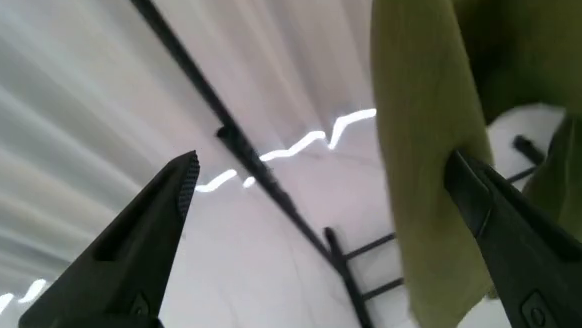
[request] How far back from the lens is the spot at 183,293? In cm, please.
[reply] It's 120 cm away.
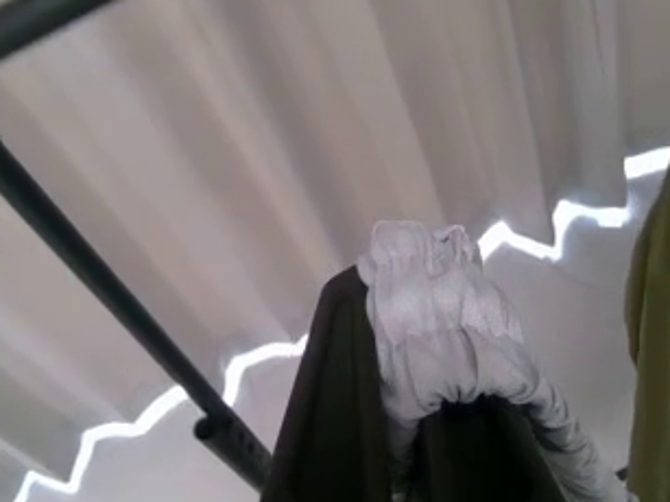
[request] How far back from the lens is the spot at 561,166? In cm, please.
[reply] It's 146 cm away.
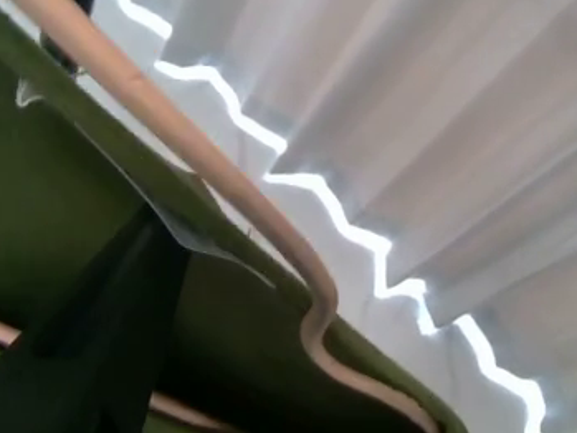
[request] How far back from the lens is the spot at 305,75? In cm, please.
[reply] It's 126 cm away.
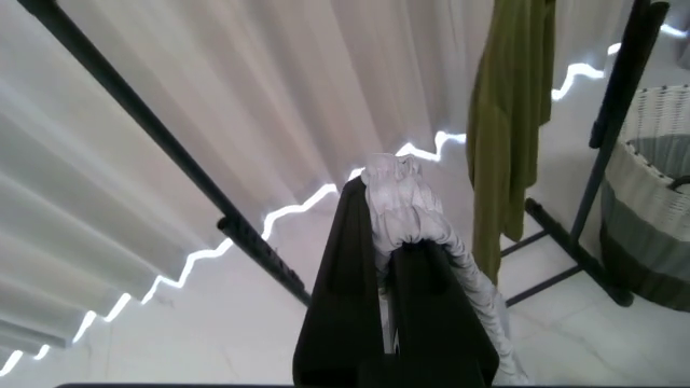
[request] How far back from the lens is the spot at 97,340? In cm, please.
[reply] It's 136 cm away.
